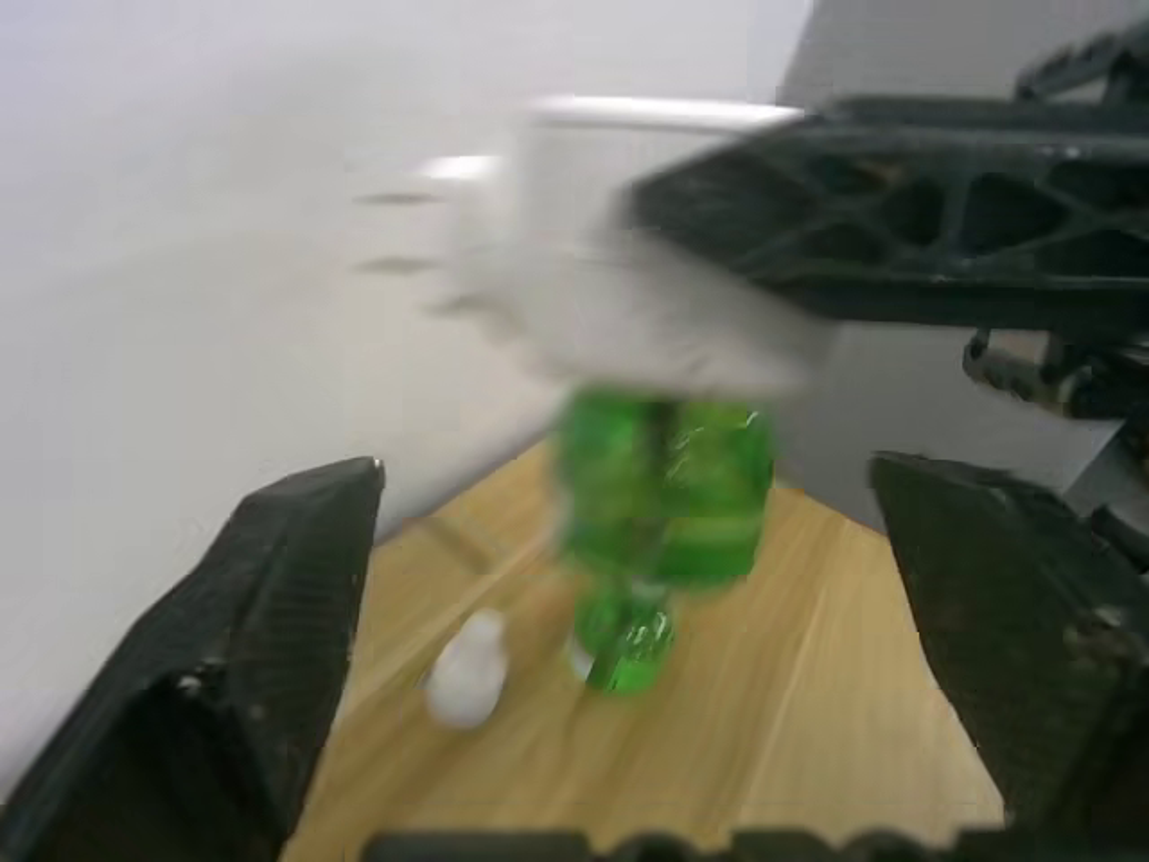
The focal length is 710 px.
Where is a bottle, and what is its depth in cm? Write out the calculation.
Position in the image: (623, 629)
Edges: (573, 633), (671, 645)
Size in the image = sqrt((671 - 573)**2 + (645 - 633)**2) = 99 px
Physical size ~ 4.2 cm
Depth = focal length * physical size / size in the image = 710 * 4.2 / 99 = 30.1 cm
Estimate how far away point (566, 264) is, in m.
0.096
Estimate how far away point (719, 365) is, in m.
0.100
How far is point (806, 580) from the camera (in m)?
0.391
